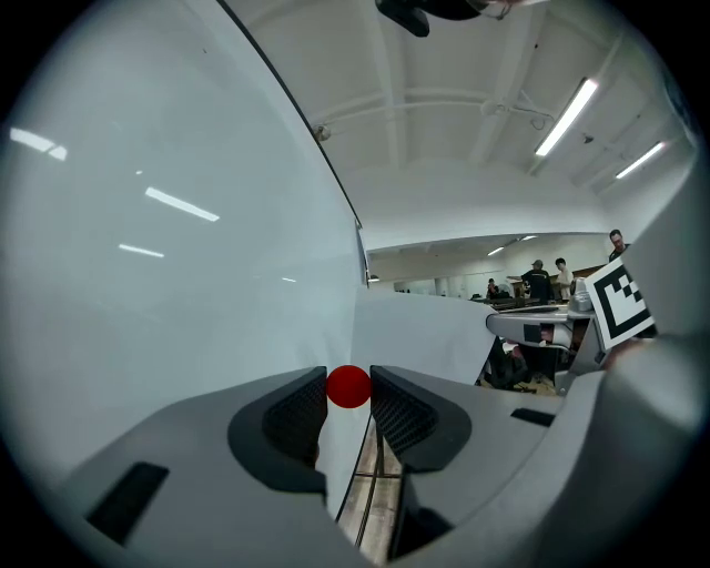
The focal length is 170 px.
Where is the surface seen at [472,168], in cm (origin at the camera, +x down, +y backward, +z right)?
(-225.6, -247.0, 227.5)

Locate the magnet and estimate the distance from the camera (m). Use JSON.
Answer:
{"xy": [348, 386], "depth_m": 0.102}

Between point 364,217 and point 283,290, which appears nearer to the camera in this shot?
point 283,290

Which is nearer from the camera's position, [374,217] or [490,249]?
[374,217]

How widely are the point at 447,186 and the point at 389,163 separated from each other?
3.867ft

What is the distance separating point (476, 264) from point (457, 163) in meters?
4.252

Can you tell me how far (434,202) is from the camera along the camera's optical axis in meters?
2.807

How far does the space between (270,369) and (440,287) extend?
264.08 inches

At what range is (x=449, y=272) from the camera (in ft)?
18.569

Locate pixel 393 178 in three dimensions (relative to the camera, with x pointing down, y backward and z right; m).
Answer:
(-1.975, -2.771, 0.716)

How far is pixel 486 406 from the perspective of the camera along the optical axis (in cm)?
4.9

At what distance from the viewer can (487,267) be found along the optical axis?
17.735ft

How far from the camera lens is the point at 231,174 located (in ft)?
0.397

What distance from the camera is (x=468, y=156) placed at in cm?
235.6

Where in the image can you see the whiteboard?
(166, 277)

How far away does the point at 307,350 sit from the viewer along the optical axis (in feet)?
0.731

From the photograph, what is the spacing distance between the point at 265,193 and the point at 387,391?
0.741 feet

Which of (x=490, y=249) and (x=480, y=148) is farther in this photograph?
(x=490, y=249)

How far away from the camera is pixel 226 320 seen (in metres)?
0.112

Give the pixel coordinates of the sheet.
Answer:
(427, 332)
